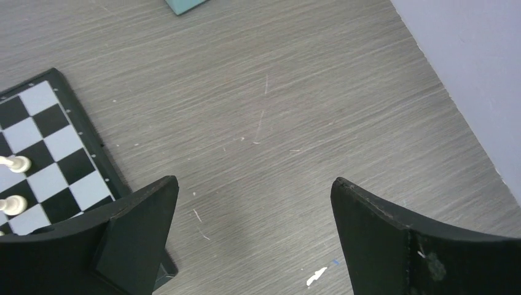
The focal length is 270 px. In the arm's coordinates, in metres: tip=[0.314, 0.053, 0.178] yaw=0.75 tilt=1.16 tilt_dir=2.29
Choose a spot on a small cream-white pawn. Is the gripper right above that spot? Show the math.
Small cream-white pawn: pixel (13, 205)
Spot straight below the gripper: (245, 207)
Offset right in the picture ~ -0.234 m
Offset up in the picture ~ -0.002 m
Picture right, in the arm's axes = (cos(yaw), sin(yaw)) = (cos(0.75), sin(0.75)) = (0.732, 0.682)
Picture up, in the arm's axes = (-sin(yaw), cos(yaw)) = (-0.682, 0.732)
Move = offset right * picture right + offset up * picture up = -0.234 * (0.732, 0.682) + (-0.002) * (-0.682, 0.732) = (-0.170, -0.161) m
Goal = tip + move = (0.314, 0.053) + (-0.170, -0.161) = (0.144, -0.108) m
Length of the move = sqrt((-0.170)**2 + (-0.161)**2) = 0.234 m
Lined up (within 0.02 m)? 0.234 >= 0.02, so no
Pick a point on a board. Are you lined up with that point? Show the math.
Board: pixel (71, 182)
Spot straight below the gripper: (245, 207)
Offset right in the picture ~ -0.187 m
Offset up in the picture ~ 0.022 m
Picture right, in the arm's axes = (cos(yaw), sin(yaw)) = (cos(0.75), sin(0.75)) = (0.732, 0.682)
Picture up, in the arm's axes = (-sin(yaw), cos(yaw)) = (-0.682, 0.732)
Move = offset right * picture right + offset up * picture up = -0.187 * (0.732, 0.682) + 0.022 * (-0.682, 0.732) = (-0.152, -0.111) m
Goal = tip + move = (0.314, 0.053) + (-0.152, -0.111) = (0.162, -0.058) m
Length of the move = sqrt((-0.152)**2 + (-0.111)**2) = 0.188 m
Lined up (within 0.02 m)? 0.188 >= 0.02, so no
